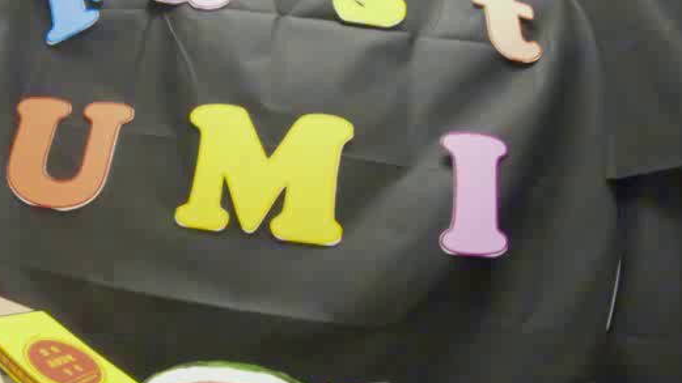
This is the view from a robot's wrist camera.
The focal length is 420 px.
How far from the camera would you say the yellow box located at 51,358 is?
~18.6 inches
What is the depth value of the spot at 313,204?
~34.2 inches
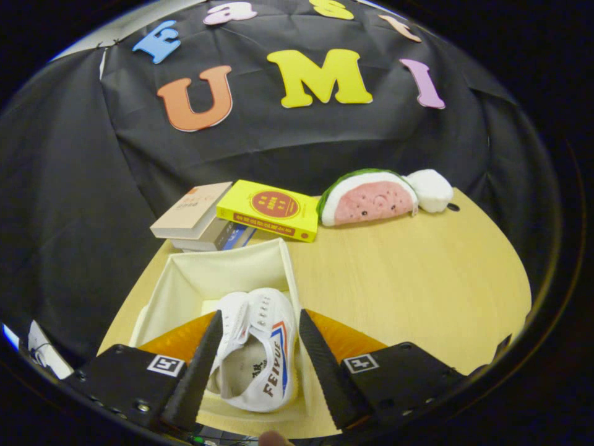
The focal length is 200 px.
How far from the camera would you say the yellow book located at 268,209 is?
~19.3 inches
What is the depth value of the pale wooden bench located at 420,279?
~13.4 inches
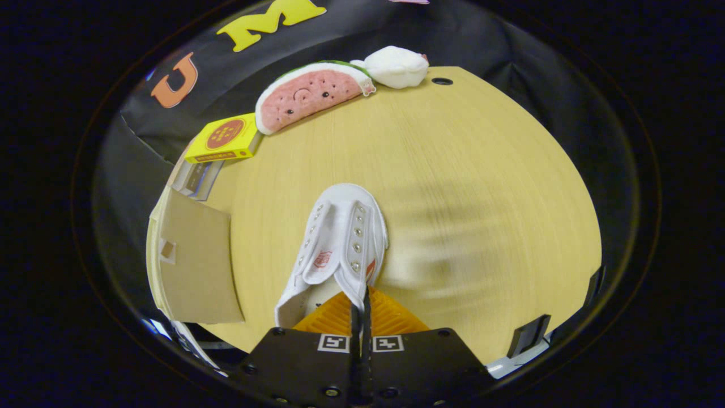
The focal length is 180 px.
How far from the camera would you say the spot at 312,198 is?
~10.3 inches
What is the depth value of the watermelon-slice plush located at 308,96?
~12.1 inches
